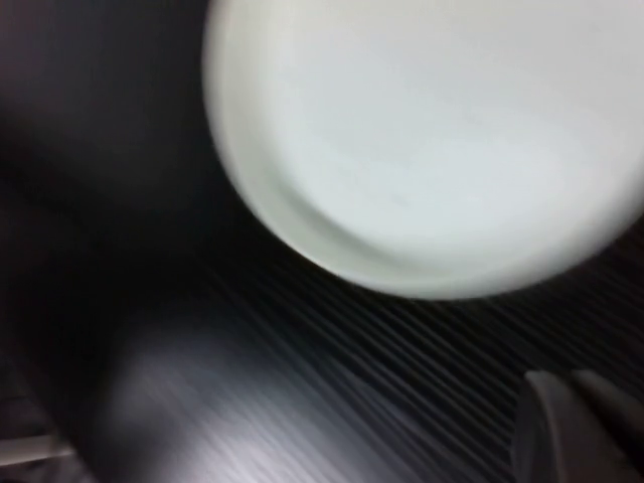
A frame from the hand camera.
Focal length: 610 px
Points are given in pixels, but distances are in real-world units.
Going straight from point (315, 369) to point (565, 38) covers 17.1 cm.
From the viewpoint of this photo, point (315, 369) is 27.4 cm away.
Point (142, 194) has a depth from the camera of 33.2 cm.
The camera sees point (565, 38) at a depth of 24.3 cm.
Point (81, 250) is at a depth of 34.6 cm.
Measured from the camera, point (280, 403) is 27.8 cm away.
